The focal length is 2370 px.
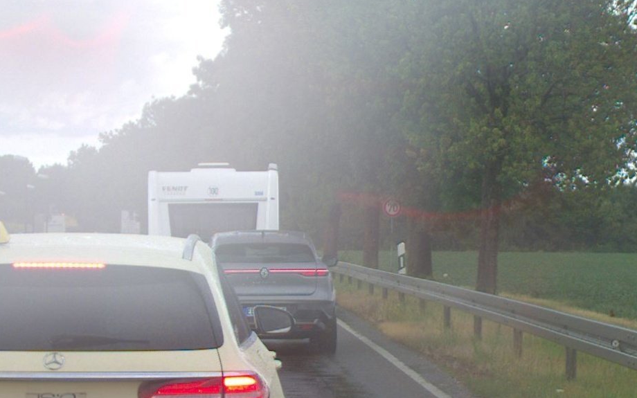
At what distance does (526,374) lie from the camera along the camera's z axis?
23.8 meters

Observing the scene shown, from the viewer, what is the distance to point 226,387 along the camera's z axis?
8829 mm

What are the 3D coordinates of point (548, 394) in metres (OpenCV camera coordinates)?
(1.97, 1.66, 20.27)

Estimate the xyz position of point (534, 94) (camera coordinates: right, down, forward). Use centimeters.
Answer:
(488, -234, 5379)

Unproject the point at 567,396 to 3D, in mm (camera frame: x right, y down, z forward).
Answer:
(2158, 1702, 20588)

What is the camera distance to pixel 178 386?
891cm

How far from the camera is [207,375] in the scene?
891 cm

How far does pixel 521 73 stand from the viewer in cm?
5725

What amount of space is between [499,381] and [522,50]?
31973 mm

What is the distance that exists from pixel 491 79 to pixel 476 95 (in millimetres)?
6691

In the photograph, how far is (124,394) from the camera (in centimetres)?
886

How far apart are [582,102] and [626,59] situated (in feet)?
10.6

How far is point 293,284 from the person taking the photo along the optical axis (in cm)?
2805

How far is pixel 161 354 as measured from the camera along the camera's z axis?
351 inches

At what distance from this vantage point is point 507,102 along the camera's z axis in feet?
185
